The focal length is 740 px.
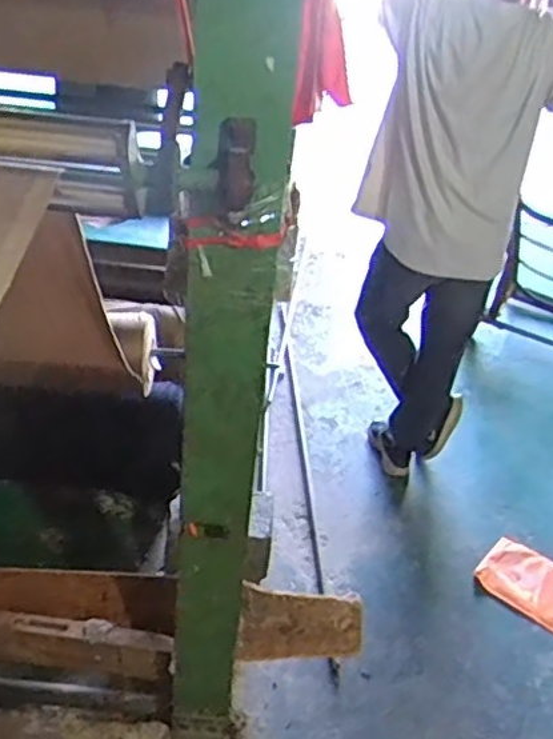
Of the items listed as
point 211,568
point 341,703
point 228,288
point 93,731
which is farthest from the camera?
point 341,703

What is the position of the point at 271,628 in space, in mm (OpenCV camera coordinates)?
(-12, 602, 1698)

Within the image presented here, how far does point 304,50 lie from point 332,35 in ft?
0.13

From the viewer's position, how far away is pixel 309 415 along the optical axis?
9.726 ft

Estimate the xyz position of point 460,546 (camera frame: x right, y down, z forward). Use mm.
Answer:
(590, 568, 2388)

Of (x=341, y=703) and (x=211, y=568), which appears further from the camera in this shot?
(x=341, y=703)

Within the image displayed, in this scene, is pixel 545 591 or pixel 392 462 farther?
pixel 392 462

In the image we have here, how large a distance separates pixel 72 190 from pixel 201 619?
2.791 ft

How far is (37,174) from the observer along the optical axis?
0.93 meters

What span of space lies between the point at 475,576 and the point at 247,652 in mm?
853

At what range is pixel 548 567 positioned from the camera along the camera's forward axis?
2.30 metres

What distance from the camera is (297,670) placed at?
6.190 ft

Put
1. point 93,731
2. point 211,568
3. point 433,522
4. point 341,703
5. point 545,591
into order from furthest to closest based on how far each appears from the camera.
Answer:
point 433,522 > point 545,591 > point 341,703 > point 93,731 > point 211,568

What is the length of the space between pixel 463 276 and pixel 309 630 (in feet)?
4.16

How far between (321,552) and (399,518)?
318 mm

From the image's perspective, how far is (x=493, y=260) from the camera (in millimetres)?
2385

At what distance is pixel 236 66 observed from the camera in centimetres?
87.9

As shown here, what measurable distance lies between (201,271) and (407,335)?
1.61 meters

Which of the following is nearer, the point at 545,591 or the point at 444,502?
the point at 545,591

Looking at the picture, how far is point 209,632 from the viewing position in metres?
1.42

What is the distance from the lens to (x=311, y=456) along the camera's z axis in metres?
2.71

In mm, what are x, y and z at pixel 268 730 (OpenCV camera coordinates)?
(-19, 862, 1739)

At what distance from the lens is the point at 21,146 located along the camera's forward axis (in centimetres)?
96.5
